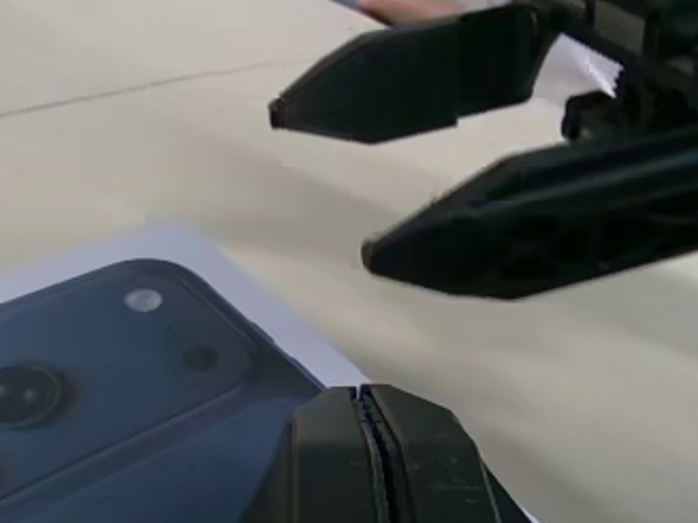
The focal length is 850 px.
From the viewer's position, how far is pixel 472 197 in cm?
14.5

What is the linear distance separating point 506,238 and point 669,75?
57 millimetres

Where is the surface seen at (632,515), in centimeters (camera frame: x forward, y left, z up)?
(21.9, -7.4, -6.6)

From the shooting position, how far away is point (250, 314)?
0.168 metres

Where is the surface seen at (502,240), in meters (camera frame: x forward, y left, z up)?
(0.147, -0.026, 0.003)

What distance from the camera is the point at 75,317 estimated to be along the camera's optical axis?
0.156 m

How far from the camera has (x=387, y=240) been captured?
14.8 centimetres

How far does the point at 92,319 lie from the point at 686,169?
0.109 metres

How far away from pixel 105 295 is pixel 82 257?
0.016m

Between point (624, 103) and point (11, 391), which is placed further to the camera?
point (624, 103)

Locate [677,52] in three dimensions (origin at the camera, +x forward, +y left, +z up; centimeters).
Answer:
(17.5, -6.4, 4.1)

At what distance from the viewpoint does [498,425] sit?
0.231 metres

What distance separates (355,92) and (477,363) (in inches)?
3.58

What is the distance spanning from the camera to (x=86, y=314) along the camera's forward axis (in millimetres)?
157

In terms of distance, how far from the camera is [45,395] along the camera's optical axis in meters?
0.138

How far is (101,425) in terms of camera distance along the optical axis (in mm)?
134

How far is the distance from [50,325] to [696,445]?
7.77 inches

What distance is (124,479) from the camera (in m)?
0.126

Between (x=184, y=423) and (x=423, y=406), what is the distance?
0.212 ft

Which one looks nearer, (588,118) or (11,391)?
(11,391)
